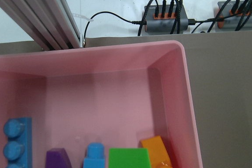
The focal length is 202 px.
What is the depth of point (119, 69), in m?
0.355
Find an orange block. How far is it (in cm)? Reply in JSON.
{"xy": [158, 155], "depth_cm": 29.5}
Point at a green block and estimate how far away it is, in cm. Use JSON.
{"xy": [129, 164], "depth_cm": 15.0}
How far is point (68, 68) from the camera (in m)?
0.324
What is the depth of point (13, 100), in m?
0.351
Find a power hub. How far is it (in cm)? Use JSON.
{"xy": [168, 19], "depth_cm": 45.7}
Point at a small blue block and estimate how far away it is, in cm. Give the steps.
Pixel: (95, 162)
Opposite edges: (83, 162), (104, 163)
Span in the image = √((104 − 83)² + (163 − 162)²) = 21 px
True span ≈ 3.2 cm
Depth = focal length × true span ÷ span in the image = 202 × 3.2 ÷ 21 = 30.8 cm
